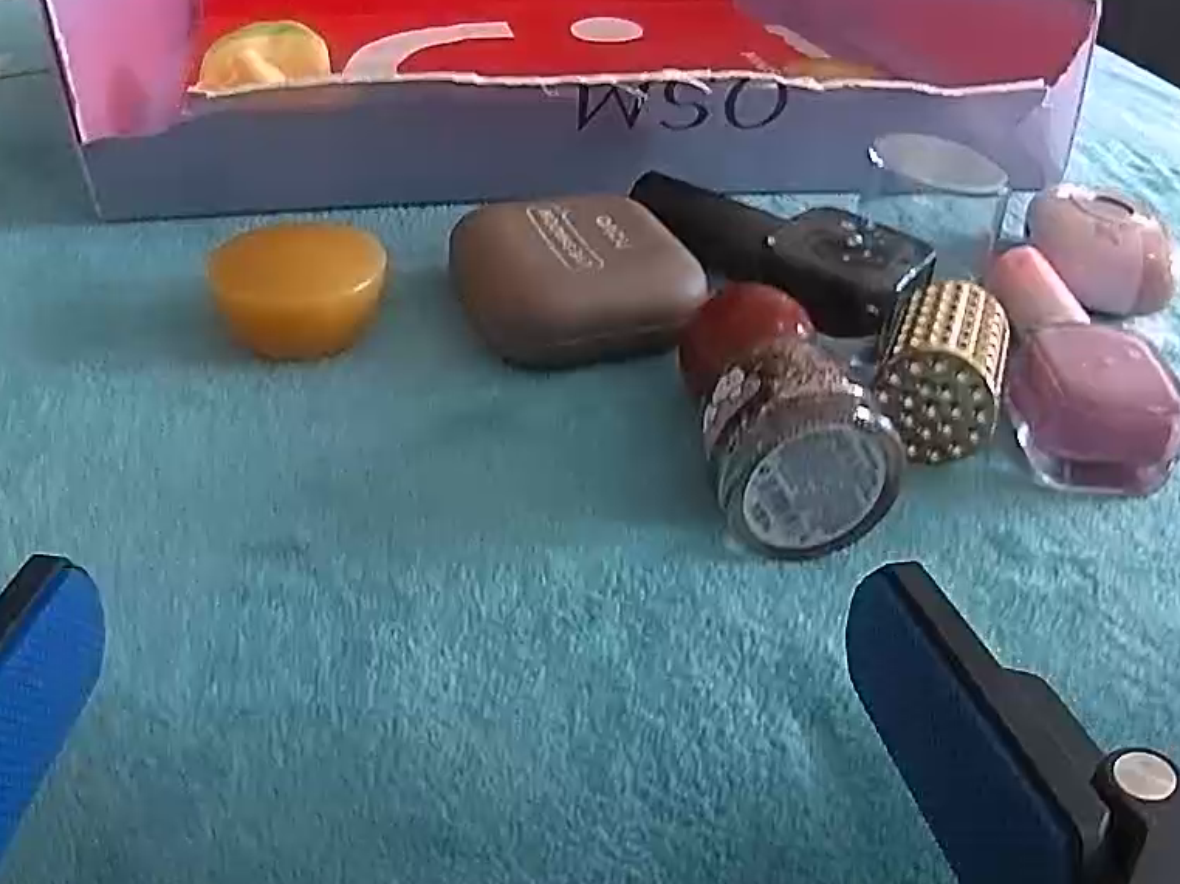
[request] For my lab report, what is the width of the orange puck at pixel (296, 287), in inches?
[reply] Somewhere near 1.4in.
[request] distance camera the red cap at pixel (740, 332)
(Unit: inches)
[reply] 6.5in or so.
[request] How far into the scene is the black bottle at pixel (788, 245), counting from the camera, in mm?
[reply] The black bottle at pixel (788, 245) sits about 200mm away.
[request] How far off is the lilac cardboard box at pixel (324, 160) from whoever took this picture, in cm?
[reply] Approximately 23.6cm.
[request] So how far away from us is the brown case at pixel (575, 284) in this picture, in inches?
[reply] I'd estimate 7.3in.
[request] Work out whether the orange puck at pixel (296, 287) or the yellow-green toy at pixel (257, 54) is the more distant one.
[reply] The yellow-green toy is further.
